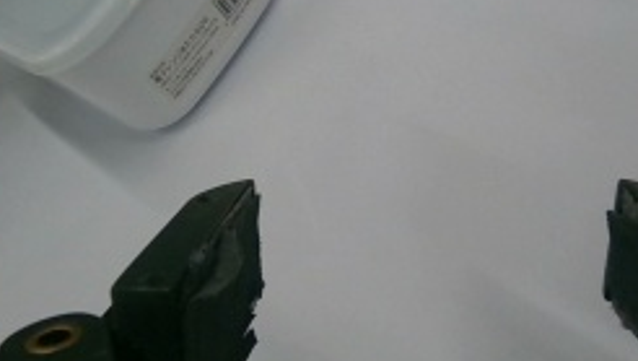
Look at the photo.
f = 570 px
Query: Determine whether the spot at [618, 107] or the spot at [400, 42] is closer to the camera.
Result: The spot at [618, 107]
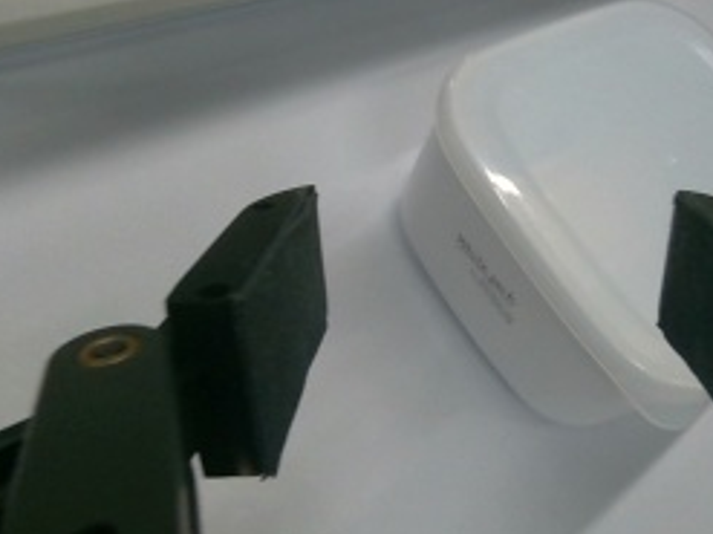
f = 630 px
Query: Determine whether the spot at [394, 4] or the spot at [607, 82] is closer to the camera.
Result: The spot at [607, 82]
